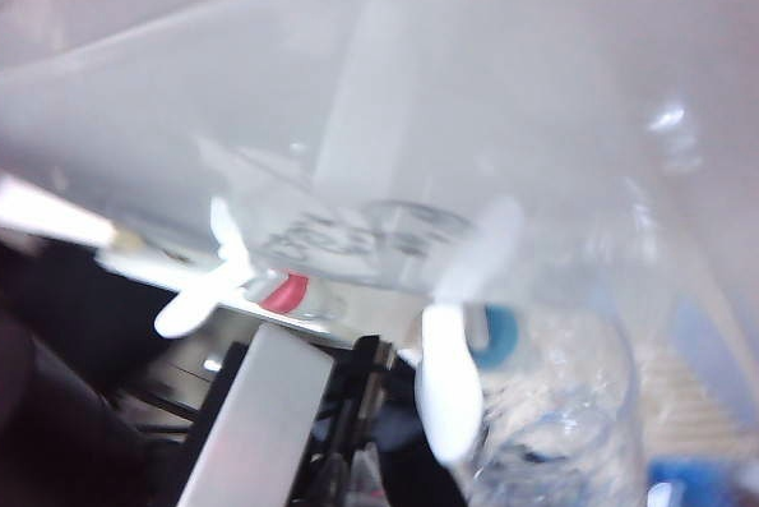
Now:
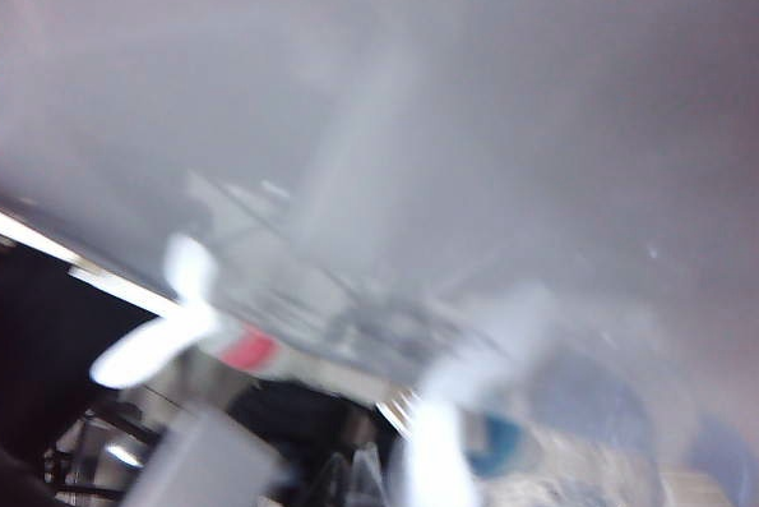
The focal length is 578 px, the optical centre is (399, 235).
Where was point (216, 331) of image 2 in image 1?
[252, 277]
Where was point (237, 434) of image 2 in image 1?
[287, 335]
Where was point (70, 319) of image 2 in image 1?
[105, 308]
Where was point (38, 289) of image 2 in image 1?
[71, 282]
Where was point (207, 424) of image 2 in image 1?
[267, 332]
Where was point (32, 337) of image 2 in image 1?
[71, 328]
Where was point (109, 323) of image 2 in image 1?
[141, 308]
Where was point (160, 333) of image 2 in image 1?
[205, 285]
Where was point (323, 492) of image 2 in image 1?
on the gripper
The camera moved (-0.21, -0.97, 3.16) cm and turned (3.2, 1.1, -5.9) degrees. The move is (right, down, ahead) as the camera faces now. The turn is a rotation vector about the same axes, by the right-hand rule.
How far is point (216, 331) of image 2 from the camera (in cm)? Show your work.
Match in image 1: (252, 277)
Lens distortion: small
Without the rotation = (252, 277) rotated by (-3.2, -1.1, 5.9) degrees = (234, 294)
Parallax in y = 294 − 331 = -37 px
Pixels from centre = 294 − 235 = 59 px
Depth = (focal length × move down − pixels from centre × move ahead) / parallax = (578 × (-0.97) − 59 × 3.16) / (-37) = (-560.66 − 186.44) / (-37) = -747.1 / (-37) = 20.2 cm
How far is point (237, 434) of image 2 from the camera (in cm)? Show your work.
Match in image 1: (287, 335)
Lens distortion: small
Without the rotation = (287, 335) rotated by (-3.2, -1.1, 5.9) degrees = (263, 356)
Parallax in y = 356 − 434 = -78 px
Pixels from centre = 356 − 235 = 121 px
Depth = (focal length × move down − pixels from centre × move ahead) / parallax = (578 × (-0.97) − 121 × 3.16) / (-78) = (-560.66 − 382.36) / (-78) = -943.02 / (-78) = 12.1 cm
